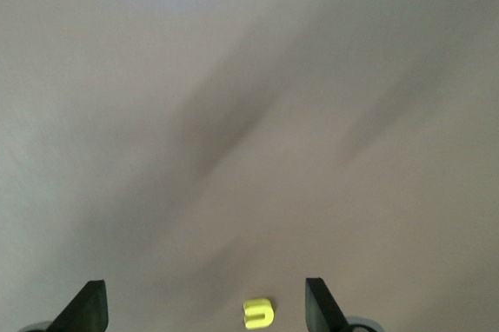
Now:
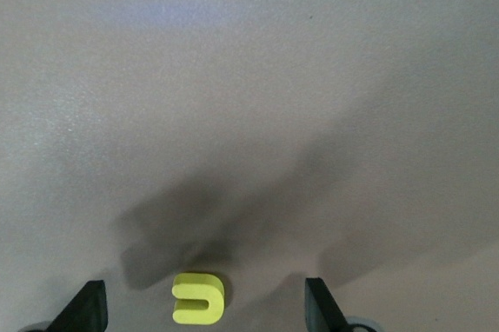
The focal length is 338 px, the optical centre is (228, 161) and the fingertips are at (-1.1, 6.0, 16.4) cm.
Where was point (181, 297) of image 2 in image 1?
[250, 314]
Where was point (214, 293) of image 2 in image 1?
[267, 309]
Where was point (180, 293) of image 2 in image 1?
[249, 312]
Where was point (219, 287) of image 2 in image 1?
[269, 305]
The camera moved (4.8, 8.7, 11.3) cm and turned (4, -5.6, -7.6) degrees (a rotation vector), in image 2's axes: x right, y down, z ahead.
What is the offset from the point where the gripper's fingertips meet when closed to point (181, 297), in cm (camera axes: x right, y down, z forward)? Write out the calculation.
In image 1: (250, 314)
Lens distortion: small
With the camera's turn undone = (250, 314) rotated by (-4, 5.6, 7.6) degrees = (262, 349)
Shift in x = 262 − 181 = 81 px
Pixels from centre = 262 − 228 = 34 px
Depth = (focal length × move right − pixels from centre × move ahead) / shift = (338 × 4.8 − 34 × 11.3) / 81 = (1622.4 − 384.2) / 81 = 1238.2 / 81 = 15.3 cm
Right of the camera = (x − centre x) × depth / focal length = (181 − 228) × 15.3 / 338 = -2.1 cm
Down from the camera = (y − centre y) × depth / focal length = (297 − 161) × 15.3 / 338 = 6.2 cm
From the fingertips = (right, down, depth) − fingertips = (-2.1, 6.2, 15.3) − (-1.1, 6.0, 16.4) = (-1.0, 0.2, -1.1) cm
Between the fingers? yes
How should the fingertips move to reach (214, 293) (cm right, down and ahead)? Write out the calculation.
In image 1: (267, 309)
Lens distortion: small
With the camera's turn undone = (267, 309) rotated by (-4, 5.6, 7.6) degrees = (280, 347)
Shift in x = 280 − 214 = 66 px
Pixels from centre = 280 − 228 = 52 px
Depth = (focal length × move right − pixels from centre × move ahead) / shift = (338 × 4.8 − 52 × 11.3) / 66 = (1622.4 − 587.6) / 66 = 1034.8 / 66 = 15.7 cm
Right of the camera = (x − centre x) × depth / focal length = (214 − 228) × 15.7 / 338 = -0.7 cm
Down from the camera = (y − centre y) × depth / focal length = (293 − 161) × 15.7 / 338 = 6.1 cm
From the fingertips = (right, down, depth) − fingertips = (-0.7, 6.1, 15.7) − (-1.1, 6.0, 16.4) = (0.4, 0.1, -0.7) cm
Between the fingers? yes
